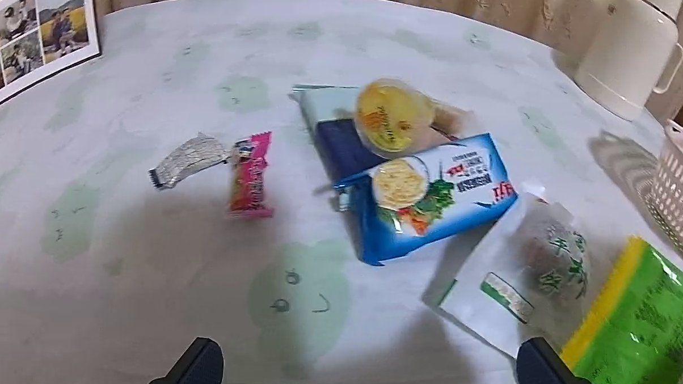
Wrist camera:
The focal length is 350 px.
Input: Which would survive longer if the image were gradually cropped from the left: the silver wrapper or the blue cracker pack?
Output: the blue cracker pack
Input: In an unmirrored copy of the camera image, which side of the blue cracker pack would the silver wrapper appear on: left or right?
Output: left
